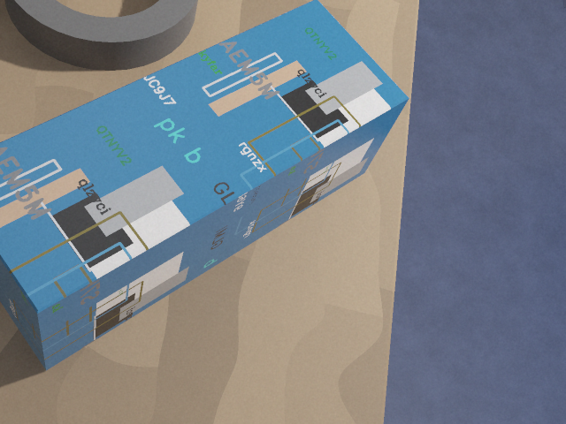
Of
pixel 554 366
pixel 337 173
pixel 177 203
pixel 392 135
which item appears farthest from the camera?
pixel 554 366

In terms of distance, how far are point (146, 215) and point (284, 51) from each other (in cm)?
11.4

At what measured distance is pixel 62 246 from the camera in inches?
11.58

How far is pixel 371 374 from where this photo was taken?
375 millimetres

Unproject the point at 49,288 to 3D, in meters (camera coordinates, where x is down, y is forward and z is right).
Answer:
(0.029, 0.285, -0.088)

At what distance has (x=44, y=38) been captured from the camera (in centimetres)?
41.3

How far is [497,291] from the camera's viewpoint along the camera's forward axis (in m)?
1.53

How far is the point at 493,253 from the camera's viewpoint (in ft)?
5.17

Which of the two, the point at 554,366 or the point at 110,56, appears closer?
the point at 110,56

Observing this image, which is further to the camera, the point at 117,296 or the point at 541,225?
the point at 541,225

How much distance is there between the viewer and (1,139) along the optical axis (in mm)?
392

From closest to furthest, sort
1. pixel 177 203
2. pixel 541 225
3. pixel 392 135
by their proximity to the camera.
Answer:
pixel 177 203 → pixel 392 135 → pixel 541 225

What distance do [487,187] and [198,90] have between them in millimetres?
1397

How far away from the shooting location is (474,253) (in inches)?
61.56

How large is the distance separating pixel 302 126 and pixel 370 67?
5.4 centimetres

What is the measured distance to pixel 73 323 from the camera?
1.033 ft

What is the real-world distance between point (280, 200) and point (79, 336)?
0.369 feet

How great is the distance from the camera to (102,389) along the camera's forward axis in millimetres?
342

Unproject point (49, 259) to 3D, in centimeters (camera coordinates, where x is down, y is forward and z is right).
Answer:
(1.8, 29.1, -8.9)

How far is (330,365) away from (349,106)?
4.98 inches

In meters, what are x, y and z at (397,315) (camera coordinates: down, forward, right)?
(0.199, 1.455, 0.220)

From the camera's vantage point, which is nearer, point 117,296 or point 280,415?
point 117,296

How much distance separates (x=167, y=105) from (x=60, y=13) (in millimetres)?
117
